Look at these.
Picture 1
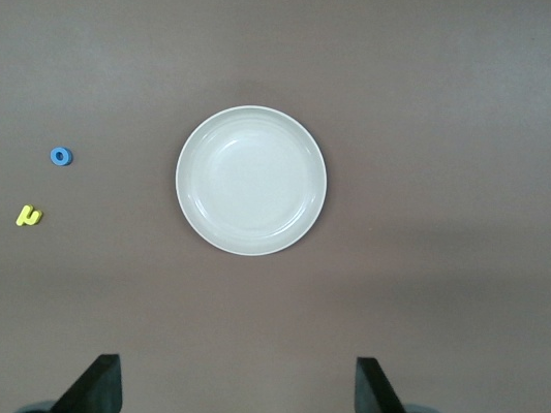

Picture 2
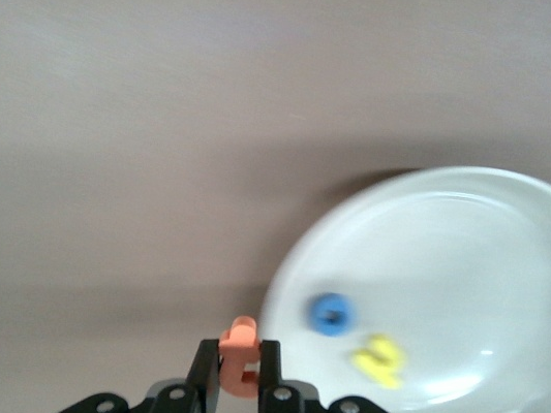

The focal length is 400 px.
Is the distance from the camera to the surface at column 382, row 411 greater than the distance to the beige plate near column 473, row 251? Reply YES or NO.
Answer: NO
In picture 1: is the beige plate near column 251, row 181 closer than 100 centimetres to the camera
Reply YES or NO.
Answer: YES
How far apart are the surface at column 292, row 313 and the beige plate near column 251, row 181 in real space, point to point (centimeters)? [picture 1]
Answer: 20.5 centimetres
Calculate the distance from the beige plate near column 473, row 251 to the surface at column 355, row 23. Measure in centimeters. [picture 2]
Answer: 14.0 centimetres
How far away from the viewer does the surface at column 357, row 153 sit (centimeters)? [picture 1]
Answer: 54.6 centimetres
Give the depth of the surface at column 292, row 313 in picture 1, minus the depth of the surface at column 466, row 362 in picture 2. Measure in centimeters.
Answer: 34.1 centimetres
